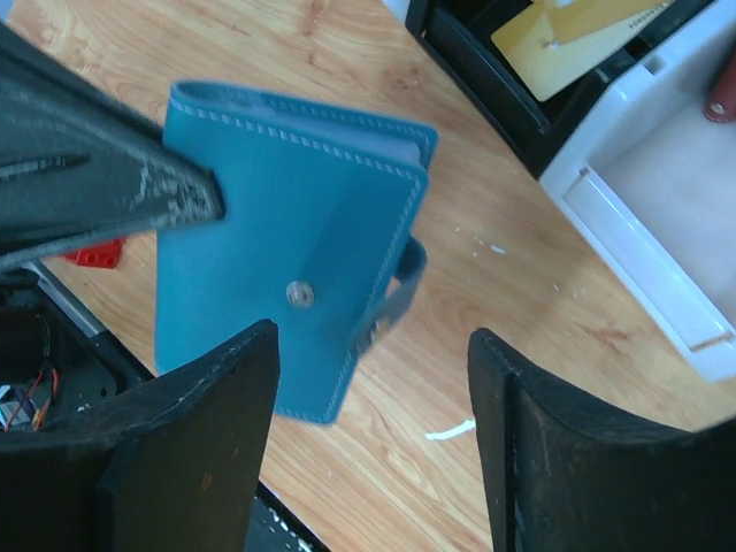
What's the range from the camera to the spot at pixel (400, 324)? Roughly 11.8in from the viewpoint.
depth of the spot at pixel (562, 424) Looks like 2.8in.
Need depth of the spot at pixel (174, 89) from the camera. Somewhere near 5.1in.
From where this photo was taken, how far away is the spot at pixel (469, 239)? The camera is 11.3in from the spot at pixel (469, 239).
